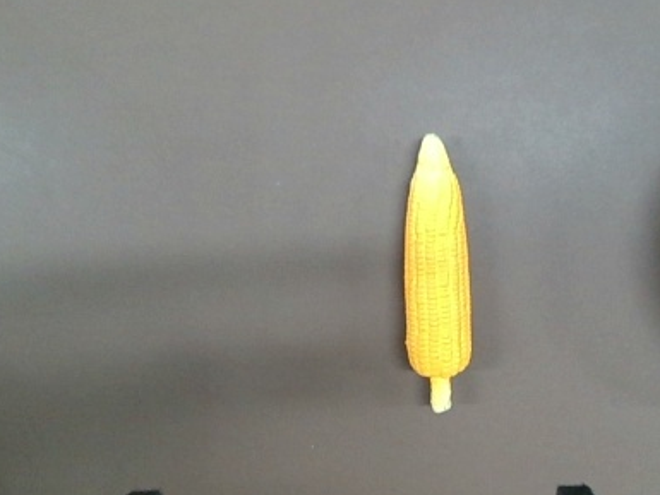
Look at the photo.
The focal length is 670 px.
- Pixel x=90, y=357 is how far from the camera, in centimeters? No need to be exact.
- Approx. 56 cm
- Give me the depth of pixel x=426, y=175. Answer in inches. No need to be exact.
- Approx. 19 in
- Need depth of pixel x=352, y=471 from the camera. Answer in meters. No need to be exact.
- Approx. 0.54 m
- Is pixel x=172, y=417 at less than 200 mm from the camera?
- No
